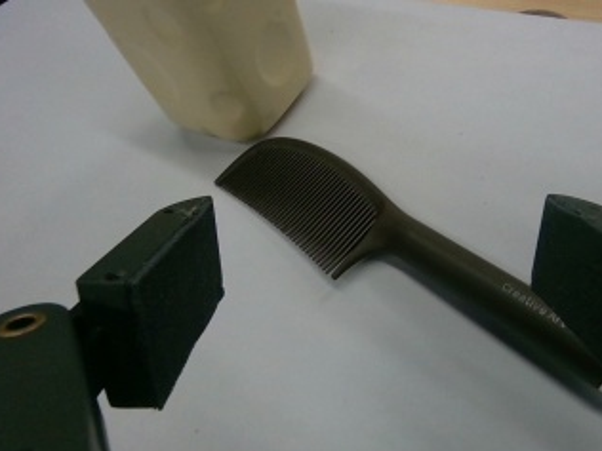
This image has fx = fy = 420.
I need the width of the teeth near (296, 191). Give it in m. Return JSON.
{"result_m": 0.041}
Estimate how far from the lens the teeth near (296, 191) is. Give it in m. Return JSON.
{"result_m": 0.218}
